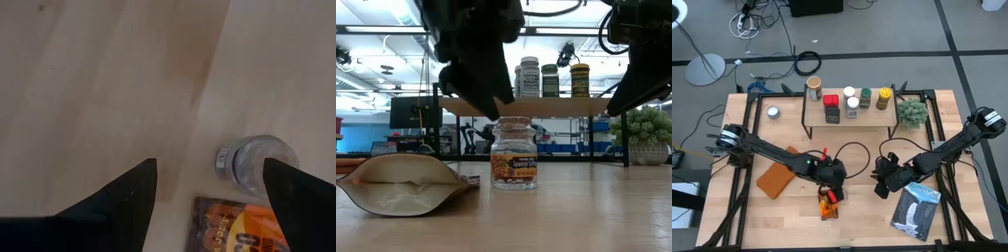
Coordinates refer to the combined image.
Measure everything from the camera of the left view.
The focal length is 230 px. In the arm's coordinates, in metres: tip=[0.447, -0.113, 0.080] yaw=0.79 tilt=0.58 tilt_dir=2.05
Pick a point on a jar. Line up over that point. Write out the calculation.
Jar: at (249, 165)
Going straight down, the gripper lands at: (187, 170)
Offset right in the picture ≈ 0.025 m
Offset up in the picture ≈ 0.003 m
Picture right, in the arm's axes = (cos(yaw), sin(yaw)) = (cos(0.79), sin(0.79)) = (0.704, 0.710)
Picture up, in the arm's axes = (-sin(yaw), cos(yaw)) = (-0.710, 0.704)
Move = offset right × picture right + offset up × picture up = 0.025 × (0.704, 0.710) + 0.003 × (-0.710, 0.704) = (0.015, 0.020) m
Goal = tip + move = (0.447, -0.113) + (0.015, 0.020) = (0.462, -0.093) m
Distance to move = √(0.015² + 0.020²) = 0.025 m
Lined up before moving (within 0.02 m)? 0.025 ≥ 0.02, so no
